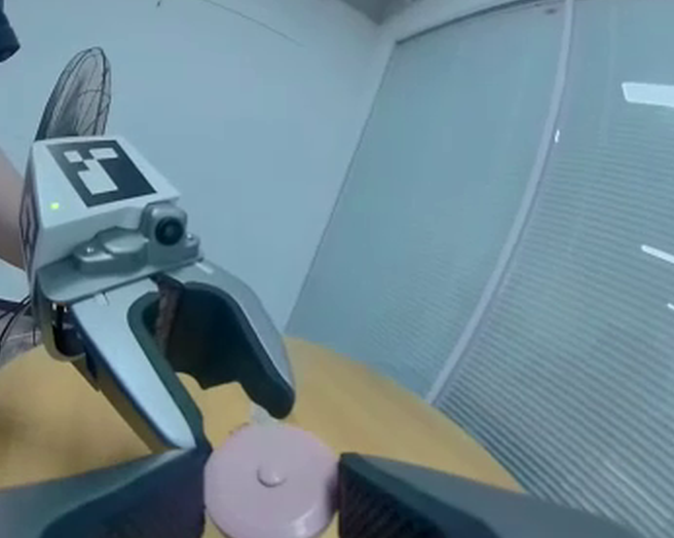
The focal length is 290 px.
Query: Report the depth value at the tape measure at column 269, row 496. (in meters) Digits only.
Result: 0.08
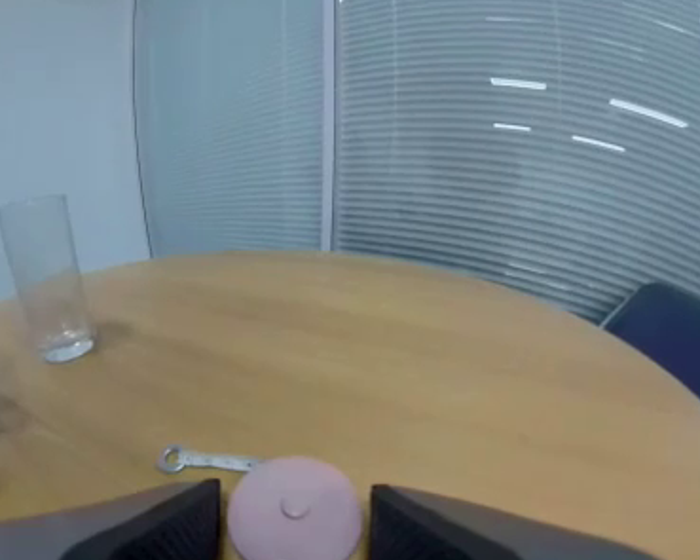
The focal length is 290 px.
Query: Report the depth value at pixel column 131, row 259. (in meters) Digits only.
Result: 1.24
